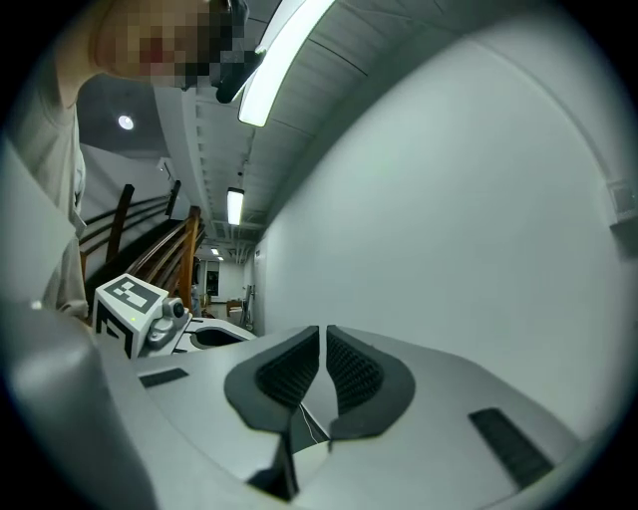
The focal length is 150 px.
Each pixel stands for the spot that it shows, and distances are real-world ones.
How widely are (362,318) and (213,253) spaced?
4.361m

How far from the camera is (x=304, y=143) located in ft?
4.108

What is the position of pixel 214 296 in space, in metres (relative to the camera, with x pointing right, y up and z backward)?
(-3.332, -1.344, -4.077)

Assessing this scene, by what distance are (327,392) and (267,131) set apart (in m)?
2.064

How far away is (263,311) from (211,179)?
2.066 meters

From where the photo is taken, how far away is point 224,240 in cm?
334.9

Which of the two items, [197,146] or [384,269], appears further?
[197,146]

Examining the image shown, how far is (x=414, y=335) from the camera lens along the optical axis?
1.334 feet

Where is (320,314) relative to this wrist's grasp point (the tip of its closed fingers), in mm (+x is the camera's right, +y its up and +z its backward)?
(4, -325, -793)

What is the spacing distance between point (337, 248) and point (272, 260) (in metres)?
1.362

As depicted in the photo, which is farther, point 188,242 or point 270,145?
point 188,242

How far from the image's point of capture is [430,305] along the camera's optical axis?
1.242 ft

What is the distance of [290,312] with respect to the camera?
1317 millimetres

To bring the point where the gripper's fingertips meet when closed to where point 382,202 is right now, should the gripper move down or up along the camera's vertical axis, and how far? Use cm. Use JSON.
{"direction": "up", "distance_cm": 25.7}

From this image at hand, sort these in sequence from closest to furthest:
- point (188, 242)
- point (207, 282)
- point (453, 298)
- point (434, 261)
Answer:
point (453, 298), point (434, 261), point (188, 242), point (207, 282)

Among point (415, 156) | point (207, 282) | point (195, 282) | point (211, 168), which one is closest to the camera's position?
point (415, 156)

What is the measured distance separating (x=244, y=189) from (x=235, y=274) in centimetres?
318.6

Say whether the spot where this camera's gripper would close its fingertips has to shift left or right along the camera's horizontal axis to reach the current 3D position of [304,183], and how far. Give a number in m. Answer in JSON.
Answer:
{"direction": "left", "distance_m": 0.139}

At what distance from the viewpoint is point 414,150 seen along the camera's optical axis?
43.1 cm

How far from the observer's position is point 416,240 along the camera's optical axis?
437 millimetres

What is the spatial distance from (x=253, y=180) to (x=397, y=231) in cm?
191.3

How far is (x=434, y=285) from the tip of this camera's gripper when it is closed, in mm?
434

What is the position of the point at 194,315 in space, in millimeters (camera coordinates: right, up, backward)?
(-2090, -1024, -1969)

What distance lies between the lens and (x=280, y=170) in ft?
5.314

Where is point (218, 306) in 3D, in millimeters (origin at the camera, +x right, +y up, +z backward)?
(-3523, -1821, -4472)

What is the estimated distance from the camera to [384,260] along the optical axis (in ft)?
1.780
